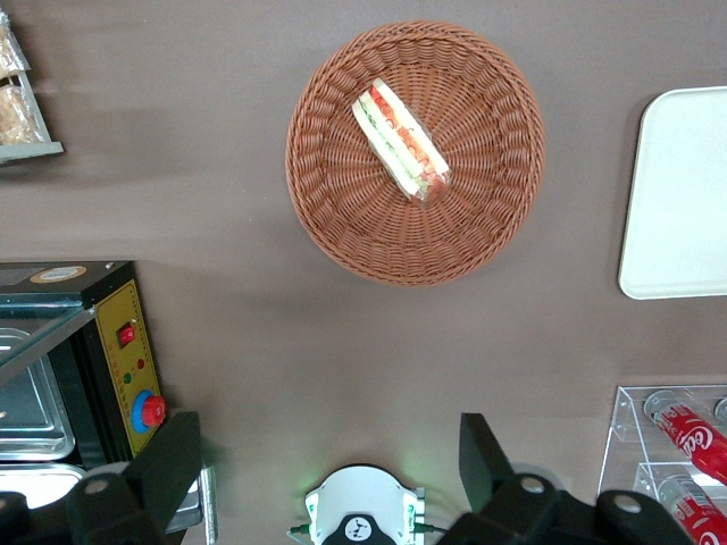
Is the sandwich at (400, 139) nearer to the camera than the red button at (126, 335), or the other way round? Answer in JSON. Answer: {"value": "sandwich"}
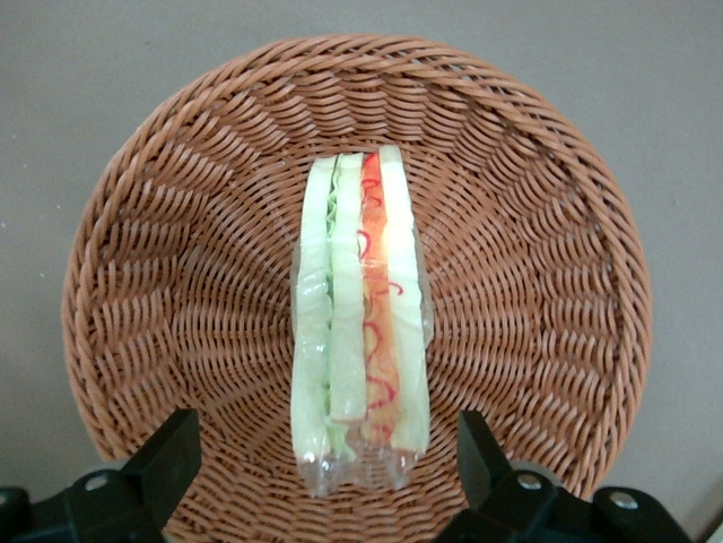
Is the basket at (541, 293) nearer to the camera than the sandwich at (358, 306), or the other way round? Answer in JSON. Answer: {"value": "sandwich"}
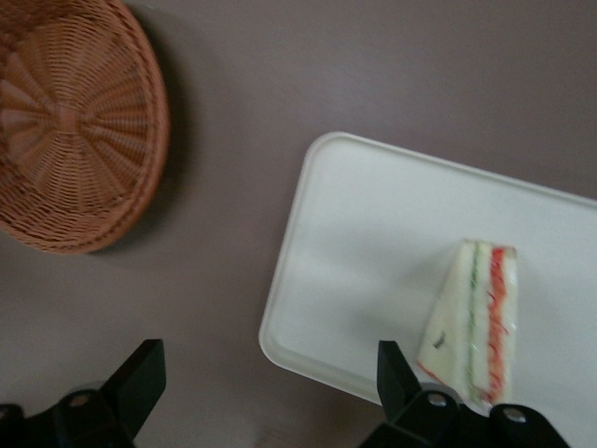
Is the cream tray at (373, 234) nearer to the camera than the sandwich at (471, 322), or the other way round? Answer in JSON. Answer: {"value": "sandwich"}
